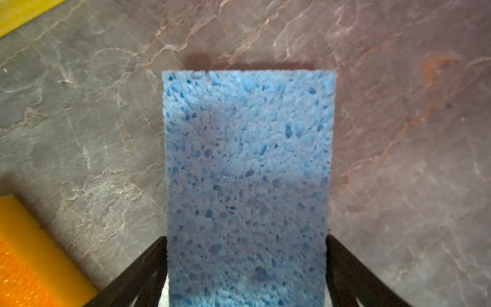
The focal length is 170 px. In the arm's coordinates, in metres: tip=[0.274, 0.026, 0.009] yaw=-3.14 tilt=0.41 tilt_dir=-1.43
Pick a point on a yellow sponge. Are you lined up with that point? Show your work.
Yellow sponge: at (41, 278)
Going straight down, the gripper lands at: (243, 245)
Gap right in the picture ≈ -0.102 m
Gap up in the picture ≈ -0.011 m
Picture right, in the arm's axes = (cos(yaw), sin(yaw)) = (cos(-3.14), sin(-3.14)) = (-1.000, -0.002)
Picture up, in the arm's axes = (-sin(yaw), cos(yaw)) = (0.002, -1.000)
Move = gap right · picture right + gap up · picture up = -0.102 · (-1.000, -0.002) + (-0.011) · (0.002, -1.000) = (0.102, 0.011) m
Target = tip + move = (0.274, 0.026) + (0.102, 0.011) = (0.376, 0.037) m
Distance to move = √(0.102² + 0.011²) = 0.103 m
Lined up (within 0.02 m)? 0.103 ≥ 0.02, so no
